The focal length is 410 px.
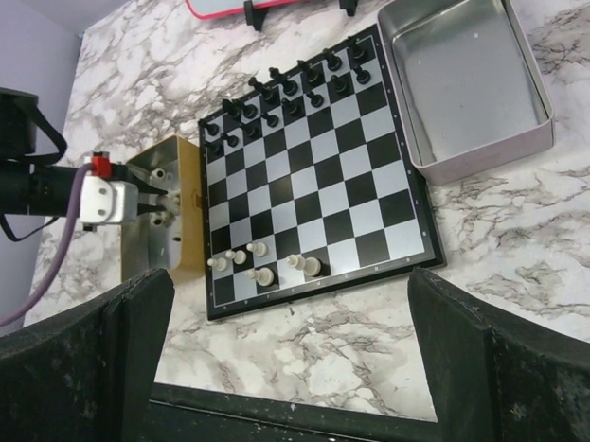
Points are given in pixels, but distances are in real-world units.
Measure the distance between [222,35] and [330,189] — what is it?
0.354 meters

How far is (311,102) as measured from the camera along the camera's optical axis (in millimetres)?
475

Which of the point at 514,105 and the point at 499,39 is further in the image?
the point at 499,39

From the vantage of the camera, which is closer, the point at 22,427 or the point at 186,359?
the point at 22,427

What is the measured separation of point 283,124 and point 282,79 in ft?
0.187

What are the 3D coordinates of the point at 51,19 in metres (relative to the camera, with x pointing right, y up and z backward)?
(-0.538, 0.446, -0.915)

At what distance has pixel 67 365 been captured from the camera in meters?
0.085

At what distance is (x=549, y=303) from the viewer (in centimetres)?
31.8

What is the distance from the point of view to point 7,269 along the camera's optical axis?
78.5cm

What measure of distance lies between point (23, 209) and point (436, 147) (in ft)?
1.379

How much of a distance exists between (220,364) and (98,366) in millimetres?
408

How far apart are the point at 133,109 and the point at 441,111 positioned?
1.769 ft

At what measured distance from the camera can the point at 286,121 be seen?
494 millimetres

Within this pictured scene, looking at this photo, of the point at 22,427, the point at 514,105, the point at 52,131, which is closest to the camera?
the point at 22,427

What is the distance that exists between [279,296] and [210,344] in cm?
12.4

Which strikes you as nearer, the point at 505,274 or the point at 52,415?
the point at 52,415

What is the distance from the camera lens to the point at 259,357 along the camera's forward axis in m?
0.453

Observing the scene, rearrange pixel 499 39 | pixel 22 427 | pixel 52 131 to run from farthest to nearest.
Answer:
pixel 52 131, pixel 499 39, pixel 22 427

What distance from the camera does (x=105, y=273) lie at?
0.647 metres

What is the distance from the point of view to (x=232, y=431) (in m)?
0.449

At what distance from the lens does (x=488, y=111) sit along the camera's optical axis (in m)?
0.379

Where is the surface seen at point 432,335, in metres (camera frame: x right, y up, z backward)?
(0.041, -0.034, -0.121)

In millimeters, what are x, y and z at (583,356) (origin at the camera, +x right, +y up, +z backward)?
(48, -23, -67)
